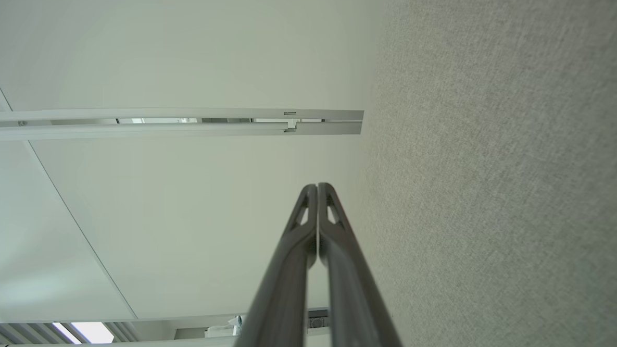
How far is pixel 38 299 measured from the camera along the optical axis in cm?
109.3

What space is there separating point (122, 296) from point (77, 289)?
18.4cm

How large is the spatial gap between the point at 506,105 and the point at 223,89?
679mm

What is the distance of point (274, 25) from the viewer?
62.2cm

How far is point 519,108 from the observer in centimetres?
14.3

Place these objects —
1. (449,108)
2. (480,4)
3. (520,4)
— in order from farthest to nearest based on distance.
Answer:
(449,108) → (480,4) → (520,4)

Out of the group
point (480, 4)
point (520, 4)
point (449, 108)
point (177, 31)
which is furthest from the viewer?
point (177, 31)

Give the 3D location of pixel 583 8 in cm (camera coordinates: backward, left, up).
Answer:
(-10.8, -12.4, 7.4)

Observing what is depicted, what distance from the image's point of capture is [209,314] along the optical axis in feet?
4.070

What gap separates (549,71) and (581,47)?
1.6cm

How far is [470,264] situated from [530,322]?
0.047 meters

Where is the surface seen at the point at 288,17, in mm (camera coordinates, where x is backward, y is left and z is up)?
(-614, 49, 378)

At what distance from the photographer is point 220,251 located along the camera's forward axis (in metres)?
1.034

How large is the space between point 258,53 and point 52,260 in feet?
3.761

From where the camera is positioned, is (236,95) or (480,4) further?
(236,95)

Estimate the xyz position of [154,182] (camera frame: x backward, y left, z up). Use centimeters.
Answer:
(-83.6, 50.6, -2.8)

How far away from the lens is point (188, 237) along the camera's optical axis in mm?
976

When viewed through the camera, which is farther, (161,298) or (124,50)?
(161,298)

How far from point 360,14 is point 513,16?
561 millimetres

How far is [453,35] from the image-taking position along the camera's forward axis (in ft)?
0.641

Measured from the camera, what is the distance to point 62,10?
0.566m

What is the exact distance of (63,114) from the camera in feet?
2.289

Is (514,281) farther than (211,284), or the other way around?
(211,284)
